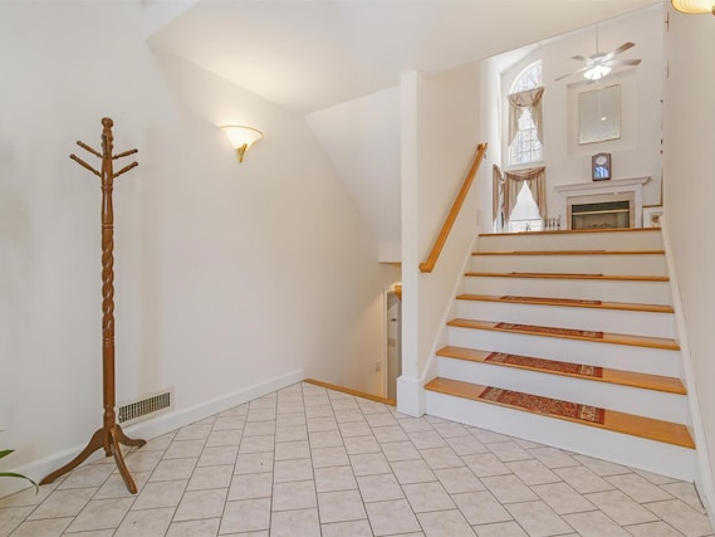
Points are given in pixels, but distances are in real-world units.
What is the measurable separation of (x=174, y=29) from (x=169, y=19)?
0.06m

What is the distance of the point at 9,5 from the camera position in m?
1.54

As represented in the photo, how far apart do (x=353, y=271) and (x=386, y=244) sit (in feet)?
2.10

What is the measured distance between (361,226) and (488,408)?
7.69 feet

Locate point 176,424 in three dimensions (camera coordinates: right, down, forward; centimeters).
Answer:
(-113, 97, 218)

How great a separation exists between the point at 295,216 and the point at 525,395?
2173 millimetres

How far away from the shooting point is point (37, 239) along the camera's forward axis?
5.30 ft

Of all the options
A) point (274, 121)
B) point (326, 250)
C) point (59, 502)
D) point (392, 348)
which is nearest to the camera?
point (59, 502)

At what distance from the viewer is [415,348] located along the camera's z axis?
7.78 feet

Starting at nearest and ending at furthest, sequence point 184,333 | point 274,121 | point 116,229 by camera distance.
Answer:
1. point 116,229
2. point 184,333
3. point 274,121

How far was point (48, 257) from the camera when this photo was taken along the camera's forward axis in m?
1.65

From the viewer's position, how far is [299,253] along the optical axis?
317cm

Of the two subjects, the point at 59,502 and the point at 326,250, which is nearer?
the point at 59,502

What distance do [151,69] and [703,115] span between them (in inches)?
112

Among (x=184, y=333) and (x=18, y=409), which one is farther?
(x=184, y=333)

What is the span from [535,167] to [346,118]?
6551mm

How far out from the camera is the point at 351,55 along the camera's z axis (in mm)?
2233

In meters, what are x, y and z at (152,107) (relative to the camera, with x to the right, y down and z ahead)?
(-1.23, -0.97, 2.09)

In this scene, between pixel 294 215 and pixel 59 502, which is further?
pixel 294 215

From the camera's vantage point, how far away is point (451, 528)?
1.38 m

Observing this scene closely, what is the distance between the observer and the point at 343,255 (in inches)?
146

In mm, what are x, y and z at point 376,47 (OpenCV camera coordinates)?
(106, -1320, 2142)

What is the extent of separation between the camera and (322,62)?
2.30 m
